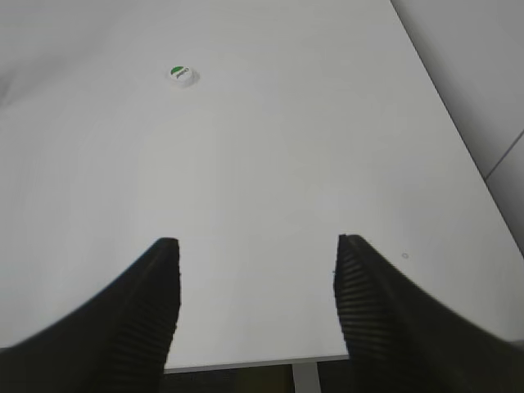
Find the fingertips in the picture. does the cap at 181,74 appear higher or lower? higher
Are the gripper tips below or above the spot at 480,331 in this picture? above
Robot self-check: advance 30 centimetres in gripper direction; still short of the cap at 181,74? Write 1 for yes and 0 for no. 1
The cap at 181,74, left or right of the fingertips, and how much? left 9.2 centimetres
